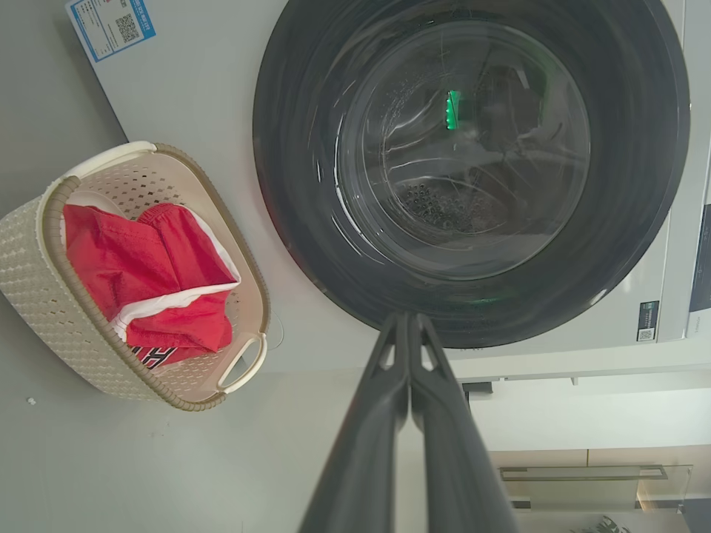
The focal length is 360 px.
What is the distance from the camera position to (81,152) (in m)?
0.44

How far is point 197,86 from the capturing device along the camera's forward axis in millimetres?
414

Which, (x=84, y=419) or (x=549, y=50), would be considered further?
(x=84, y=419)

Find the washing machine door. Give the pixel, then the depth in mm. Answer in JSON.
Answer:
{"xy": [291, 184], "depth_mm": 387}

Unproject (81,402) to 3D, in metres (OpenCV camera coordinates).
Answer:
(-0.302, 0.151, 0.433)

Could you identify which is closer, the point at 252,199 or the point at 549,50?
the point at 549,50

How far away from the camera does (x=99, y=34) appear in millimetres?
417

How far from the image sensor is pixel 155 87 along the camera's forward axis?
0.43m

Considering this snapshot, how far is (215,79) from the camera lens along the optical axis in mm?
404

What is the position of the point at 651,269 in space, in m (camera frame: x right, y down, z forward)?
(0.328, 0.004, 0.361)

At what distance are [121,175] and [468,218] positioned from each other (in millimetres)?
369

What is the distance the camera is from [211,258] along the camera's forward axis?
43.0cm

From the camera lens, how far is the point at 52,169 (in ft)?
1.34

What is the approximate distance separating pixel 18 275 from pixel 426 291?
0.37 meters

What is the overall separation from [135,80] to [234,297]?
0.904ft

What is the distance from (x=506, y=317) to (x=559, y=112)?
0.731 feet

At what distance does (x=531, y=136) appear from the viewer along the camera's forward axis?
35.0 centimetres
